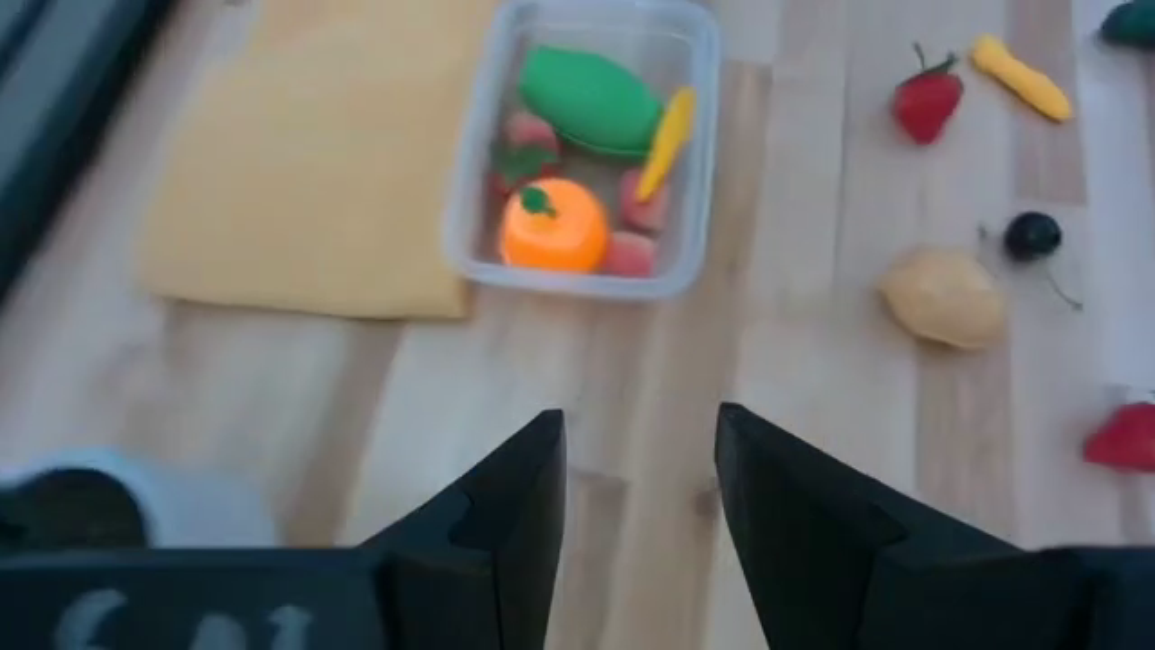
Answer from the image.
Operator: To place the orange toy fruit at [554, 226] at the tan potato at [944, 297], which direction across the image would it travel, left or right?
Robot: Right
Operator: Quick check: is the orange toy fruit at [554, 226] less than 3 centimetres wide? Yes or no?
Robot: No
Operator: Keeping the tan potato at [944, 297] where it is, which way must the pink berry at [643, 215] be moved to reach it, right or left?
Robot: Right
